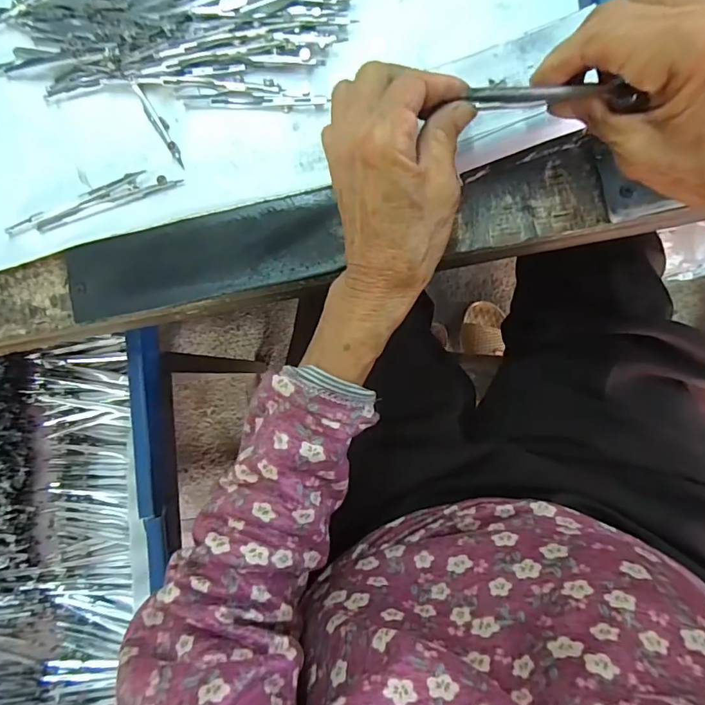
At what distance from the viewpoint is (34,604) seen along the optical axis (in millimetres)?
506

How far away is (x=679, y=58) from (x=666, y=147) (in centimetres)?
3.5

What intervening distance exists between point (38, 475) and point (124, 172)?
361 millimetres

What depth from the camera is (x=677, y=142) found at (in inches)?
7.54

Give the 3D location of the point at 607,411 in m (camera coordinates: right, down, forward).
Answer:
(0.207, 0.047, 0.400)

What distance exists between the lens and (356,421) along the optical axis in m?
0.247

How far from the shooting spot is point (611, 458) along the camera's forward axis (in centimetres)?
39.0

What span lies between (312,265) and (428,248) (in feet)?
0.351

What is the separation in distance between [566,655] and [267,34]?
39.9cm

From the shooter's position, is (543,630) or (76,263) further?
(76,263)

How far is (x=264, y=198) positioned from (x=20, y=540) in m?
0.446

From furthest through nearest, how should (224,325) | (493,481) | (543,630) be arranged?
1. (224,325)
2. (493,481)
3. (543,630)

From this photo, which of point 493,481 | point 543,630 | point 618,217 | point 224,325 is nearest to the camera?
point 543,630

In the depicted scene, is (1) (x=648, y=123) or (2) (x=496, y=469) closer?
(1) (x=648, y=123)

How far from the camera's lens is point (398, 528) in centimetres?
34.6

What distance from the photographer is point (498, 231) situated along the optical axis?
0.310m

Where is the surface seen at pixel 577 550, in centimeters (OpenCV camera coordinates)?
(12.5, 10.9, 27.8)

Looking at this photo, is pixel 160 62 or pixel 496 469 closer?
pixel 160 62

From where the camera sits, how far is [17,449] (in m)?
0.500

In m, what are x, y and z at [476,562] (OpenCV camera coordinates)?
(0.072, 0.121, 0.291)

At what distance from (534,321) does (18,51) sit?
1.594 feet

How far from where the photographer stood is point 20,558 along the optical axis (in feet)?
1.643

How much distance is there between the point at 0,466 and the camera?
19.03 inches
